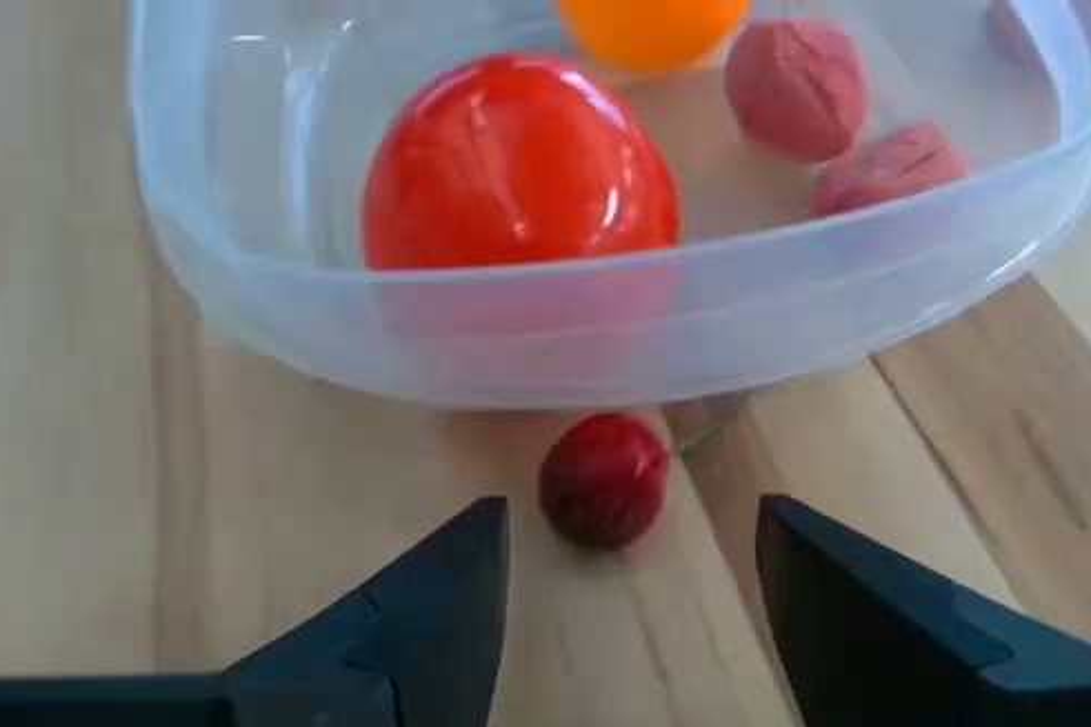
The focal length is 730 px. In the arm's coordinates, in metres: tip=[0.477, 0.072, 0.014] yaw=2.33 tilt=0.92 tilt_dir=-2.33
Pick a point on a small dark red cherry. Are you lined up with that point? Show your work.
Small dark red cherry: pixel (605, 481)
Spot straight below the gripper: (642, 577)
Offset right in the picture ≈ -0.006 m
Offset up in the picture ≈ 0.014 m
Picture right, in the arm's axes = (cos(yaw), sin(yaw)) = (cos(2.33), sin(2.33)) = (-0.688, 0.725)
Picture up, in the arm's axes = (-sin(yaw), cos(yaw)) = (-0.725, -0.688)
Move = offset right × picture right + offset up × picture up = -0.006 × (-0.688, 0.725) + 0.014 × (-0.725, -0.688) = (-0.006, -0.014) m
New position = tip + move = (0.477, 0.072) + (-0.006, -0.014) = (0.471, 0.058) m
Distance to move = √((-0.006)² + (-0.014)²) = 0.015 m
Lined up (within 0.02 m)? 0.015 < 0.02, so yes
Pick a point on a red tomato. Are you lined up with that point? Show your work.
Red tomato: pixel (514, 165)
Spot straight below the gripper: (642, 577)
Offset right in the picture ≈ -0.018 m
Offset up in the picture ≈ 0.048 m
Picture right, in the arm's axes = (cos(yaw), sin(yaw)) = (cos(2.33), sin(2.33)) = (-0.688, 0.725)
Picture up, in the arm's axes = (-sin(yaw), cos(yaw)) = (-0.725, -0.688)
Move = offset right × picture right + offset up × picture up = -0.018 × (-0.688, 0.725) + 0.048 × (-0.725, -0.688) = (-0.022, -0.046) m
New position = tip + move = (0.477, 0.072) + (-0.022, -0.046) = (0.455, 0.026) m
Distance to move = √((-0.022)² + (-0.046)²) = 0.051 m
Lined up (within 0.02 m)? 0.051 ≥ 0.02, so no
